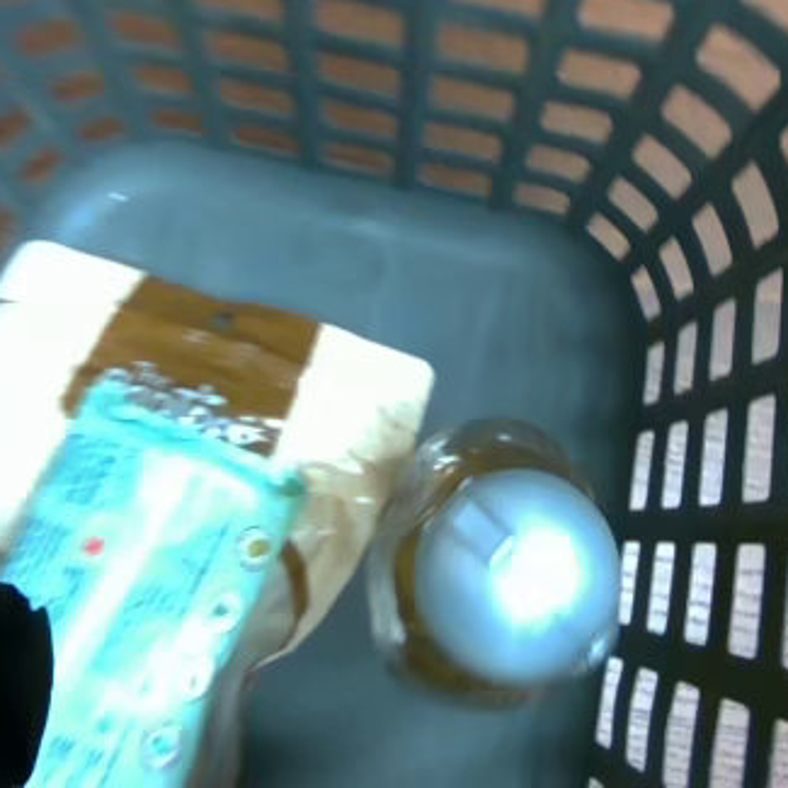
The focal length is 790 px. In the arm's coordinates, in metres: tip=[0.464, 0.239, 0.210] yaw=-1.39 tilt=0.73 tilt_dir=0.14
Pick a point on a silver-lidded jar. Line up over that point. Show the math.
Silver-lidded jar: pixel (505, 570)
Spot straight below the gripper: (400, 617)
Error right in the image ~ 0.015 m
Error up in the image ~ 0.007 m
Image right, in the arm's axes = (cos(yaw), sin(yaw)) = (cos(-1.39), sin(-1.39)) = (0.180, -0.984)
Image up, in the arm's axes = (-sin(yaw), cos(yaw)) = (0.984, 0.180)
Move = error right * image right + error up * image up = 0.015 * (0.180, -0.984) + 0.007 * (0.984, 0.180) = (0.010, -0.013) m
Target = tip + move = (0.464, 0.239) + (0.010, -0.013) = (0.474, 0.226) m
Distance to move = sqrt(0.010**2 + (-0.013)**2) = 0.016 m
Lined up before the move (within 0.02 m)? 0.016 < 0.02, so yes
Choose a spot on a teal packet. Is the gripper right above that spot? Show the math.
Teal packet: pixel (146, 583)
Spot straight below the gripper: (400, 617)
Error right in the image ~ -0.070 m
Error up in the image ~ 0.004 m
Image right, in the arm's axes = (cos(yaw), sin(yaw)) = (cos(-1.39), sin(-1.39)) = (0.180, -0.984)
Image up, in the arm's axes = (-sin(yaw), cos(yaw)) = (0.984, 0.180)
Move = error right * image right + error up * image up = -0.070 * (0.180, -0.984) + 0.004 * (0.984, 0.180) = (-0.009, 0.070) m
Target = tip + move = (0.464, 0.239) + (-0.009, 0.070) = (0.455, 0.309) m
Distance to move = sqrt((-0.009)**2 + 0.070**2) = 0.071 m
Lined up (within 0.02 m)? 0.071 >= 0.02, so no
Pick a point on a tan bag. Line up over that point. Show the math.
Tan bag: pixel (209, 364)
Spot straight below the gripper: (400, 617)
Error right in the image ~ -0.063 m
Error up in the image ~ 0.076 m
Image right, in the arm's axes = (cos(yaw), sin(yaw)) = (cos(-1.39), sin(-1.39)) = (0.180, -0.984)
Image up, in the arm's axes = (-sin(yaw), cos(yaw)) = (0.984, 0.180)
Move = error right * image right + error up * image up = -0.063 * (0.180, -0.984) + 0.076 * (0.984, 0.180) = (0.063, 0.076) m
Target = tip + move = (0.464, 0.239) + (0.063, 0.076) = (0.527, 0.315) m
Distance to move = sqrt(0.063**2 + 0.076**2) = 0.099 m
Lined up before the move (within 0.02 m)? 0.099 >= 0.02, so no
